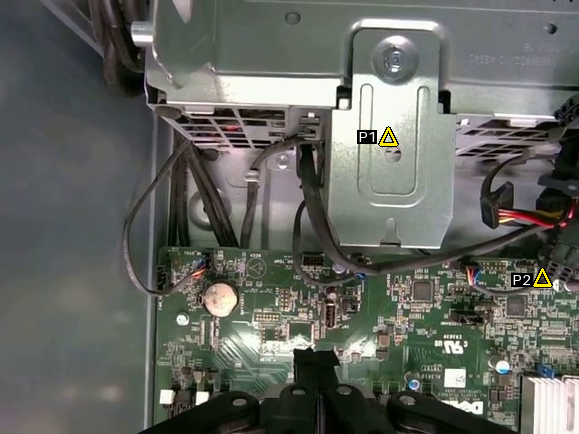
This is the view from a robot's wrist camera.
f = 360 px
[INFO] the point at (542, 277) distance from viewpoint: 0.219 m
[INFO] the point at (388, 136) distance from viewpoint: 0.137 m
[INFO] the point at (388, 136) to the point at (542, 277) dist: 0.159 m
